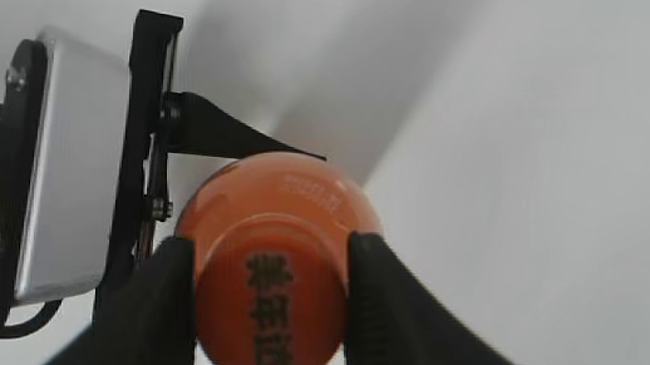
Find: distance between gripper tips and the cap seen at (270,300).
0.8 cm
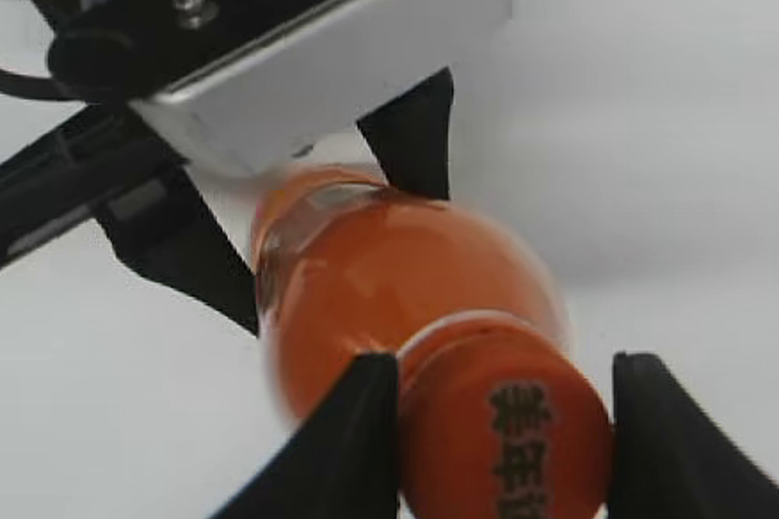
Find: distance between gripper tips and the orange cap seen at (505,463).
1.0 cm
